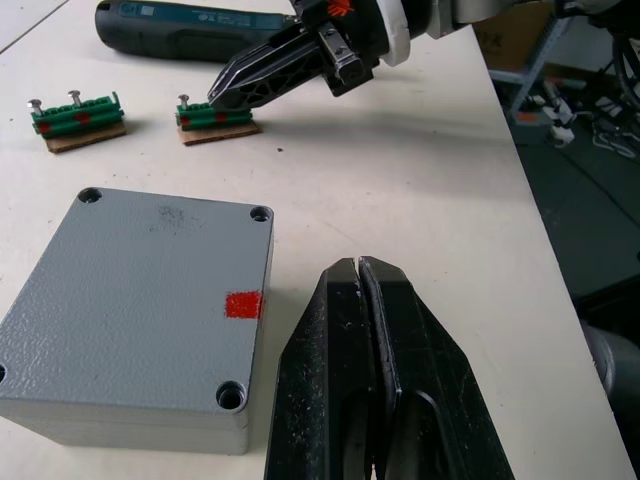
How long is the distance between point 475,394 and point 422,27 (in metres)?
0.225

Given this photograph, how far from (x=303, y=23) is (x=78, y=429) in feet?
0.696

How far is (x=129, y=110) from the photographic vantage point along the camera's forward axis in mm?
260

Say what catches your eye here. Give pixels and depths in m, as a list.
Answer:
- box (139, 311): 0.116 m

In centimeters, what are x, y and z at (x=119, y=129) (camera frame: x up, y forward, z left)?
(6.8, 24.3, 12.5)

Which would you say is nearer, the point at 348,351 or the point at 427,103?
the point at 348,351

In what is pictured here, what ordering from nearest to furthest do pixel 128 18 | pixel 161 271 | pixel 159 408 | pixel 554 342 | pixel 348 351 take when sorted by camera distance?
pixel 348 351 < pixel 159 408 < pixel 161 271 < pixel 554 342 < pixel 128 18

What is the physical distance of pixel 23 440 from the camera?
138 mm

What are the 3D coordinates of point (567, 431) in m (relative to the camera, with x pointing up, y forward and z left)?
(-0.081, 0.163, -0.104)

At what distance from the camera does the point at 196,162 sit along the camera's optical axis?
0.238m

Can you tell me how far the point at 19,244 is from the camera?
18.8cm

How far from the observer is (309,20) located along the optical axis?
21.3 centimetres

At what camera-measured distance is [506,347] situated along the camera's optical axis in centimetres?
18.5

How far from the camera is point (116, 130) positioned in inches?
9.53

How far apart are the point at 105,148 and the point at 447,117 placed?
24.2 centimetres

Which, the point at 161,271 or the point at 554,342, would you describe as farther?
the point at 554,342

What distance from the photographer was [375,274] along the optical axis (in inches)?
3.28

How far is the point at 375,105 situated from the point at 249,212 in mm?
192
